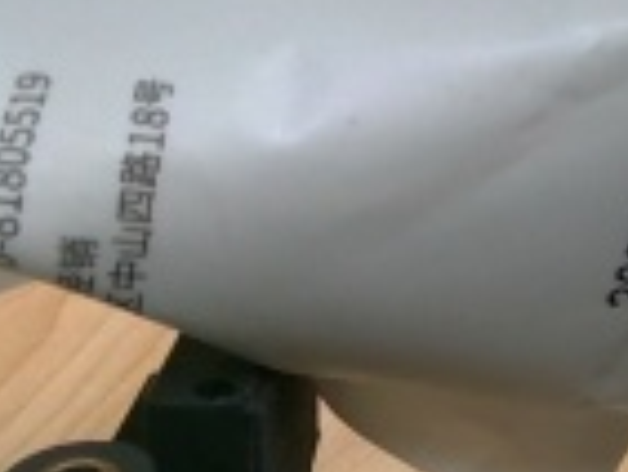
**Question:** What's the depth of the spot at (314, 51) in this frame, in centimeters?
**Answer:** 6.8

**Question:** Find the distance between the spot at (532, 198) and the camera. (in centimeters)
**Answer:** 6.7

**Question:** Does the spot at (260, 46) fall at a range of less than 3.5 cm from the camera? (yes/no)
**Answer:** No.

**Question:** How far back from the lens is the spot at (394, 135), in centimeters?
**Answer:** 6.5

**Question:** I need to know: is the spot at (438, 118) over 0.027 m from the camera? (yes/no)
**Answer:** Yes.

